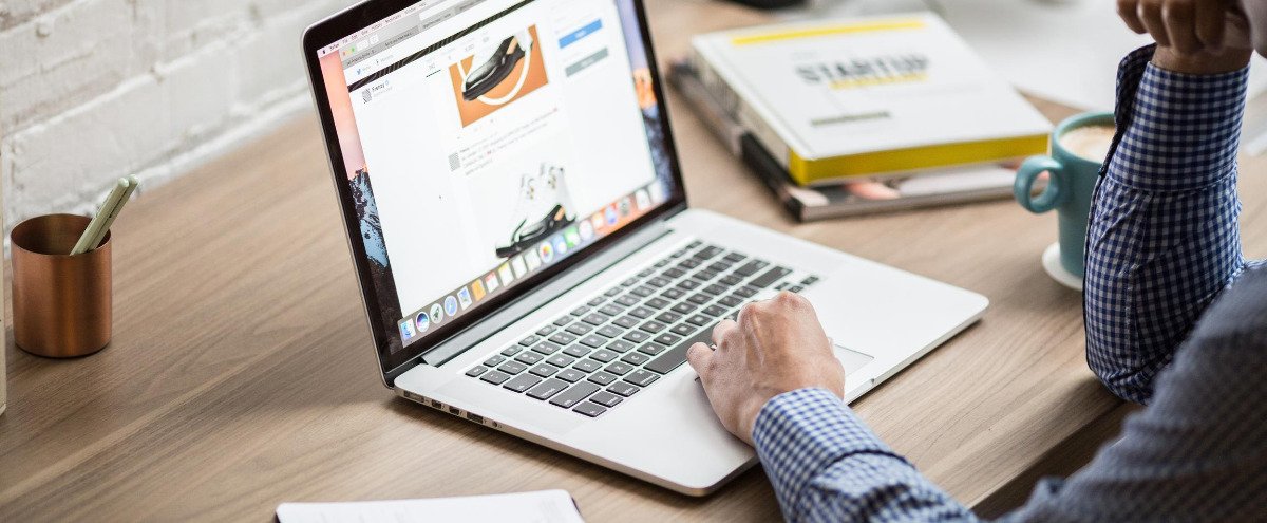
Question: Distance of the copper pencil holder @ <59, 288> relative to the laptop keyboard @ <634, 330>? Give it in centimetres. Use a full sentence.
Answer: The straight-line distance between the laptop keyboard @ <634, 330> and the copper pencil holder @ <59, 288> is 37 cm.

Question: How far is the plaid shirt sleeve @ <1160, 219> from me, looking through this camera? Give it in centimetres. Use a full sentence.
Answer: The camera is separated from the plaid shirt sleeve @ <1160, 219> by 126 cm.

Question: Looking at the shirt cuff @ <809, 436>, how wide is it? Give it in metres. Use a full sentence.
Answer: The breadth of the shirt cuff @ <809, 436> is about 0.07 m.

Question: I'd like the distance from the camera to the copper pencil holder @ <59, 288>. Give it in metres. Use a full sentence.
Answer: The range from the camera to the copper pencil holder @ <59, 288> is 1.28 m.

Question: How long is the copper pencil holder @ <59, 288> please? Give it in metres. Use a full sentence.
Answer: Physically, the copper pencil holder @ <59, 288> is about 0.09 m in length.

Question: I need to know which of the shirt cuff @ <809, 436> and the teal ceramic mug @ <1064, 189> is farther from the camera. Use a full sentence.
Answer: Between the shirt cuff @ <809, 436> and the teal ceramic mug @ <1064, 189>, the greater distance from the camera belongs to the teal ceramic mug.

